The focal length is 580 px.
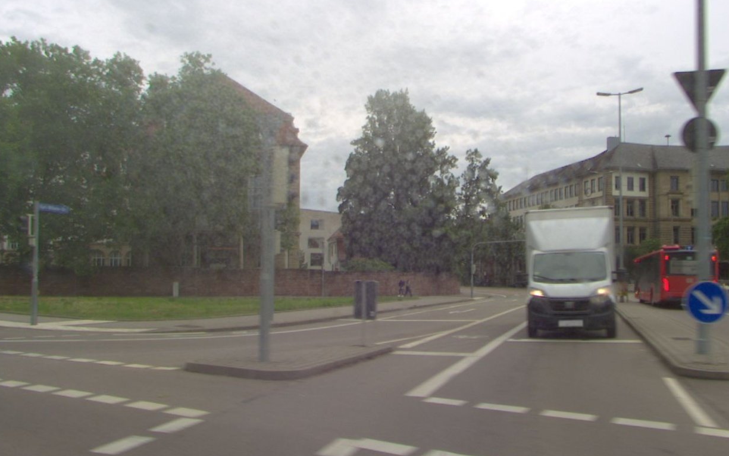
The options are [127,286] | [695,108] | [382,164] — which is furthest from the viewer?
[382,164]

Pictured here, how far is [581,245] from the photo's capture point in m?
14.4

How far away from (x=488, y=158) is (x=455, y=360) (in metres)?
55.8

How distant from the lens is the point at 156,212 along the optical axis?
42.9 meters

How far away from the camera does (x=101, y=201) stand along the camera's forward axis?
42.1 meters

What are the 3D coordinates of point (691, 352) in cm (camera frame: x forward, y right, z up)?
(911, 524, -192)

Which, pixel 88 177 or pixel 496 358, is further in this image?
pixel 88 177

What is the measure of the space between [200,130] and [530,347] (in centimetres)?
3836

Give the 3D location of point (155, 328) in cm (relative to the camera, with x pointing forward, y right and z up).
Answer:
(1758, -625, -290)

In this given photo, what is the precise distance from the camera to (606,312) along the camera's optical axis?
12.9 m

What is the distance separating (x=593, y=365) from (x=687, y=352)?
1.71 m

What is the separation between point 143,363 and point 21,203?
4290 centimetres

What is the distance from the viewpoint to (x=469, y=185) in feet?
213

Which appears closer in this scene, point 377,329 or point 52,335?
point 52,335

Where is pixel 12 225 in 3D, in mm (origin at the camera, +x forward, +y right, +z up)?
(47571, -27991, 160)

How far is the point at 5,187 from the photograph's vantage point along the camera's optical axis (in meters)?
29.3

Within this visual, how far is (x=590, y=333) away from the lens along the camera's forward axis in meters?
14.8

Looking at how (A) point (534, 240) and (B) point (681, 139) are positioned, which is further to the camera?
(A) point (534, 240)

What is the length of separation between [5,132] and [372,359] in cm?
2922

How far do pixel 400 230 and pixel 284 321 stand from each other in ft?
134

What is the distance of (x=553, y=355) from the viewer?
10.5 metres

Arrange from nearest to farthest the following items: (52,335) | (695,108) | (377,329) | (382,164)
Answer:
1. (695,108)
2. (52,335)
3. (377,329)
4. (382,164)

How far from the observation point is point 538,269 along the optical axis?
15.5 meters
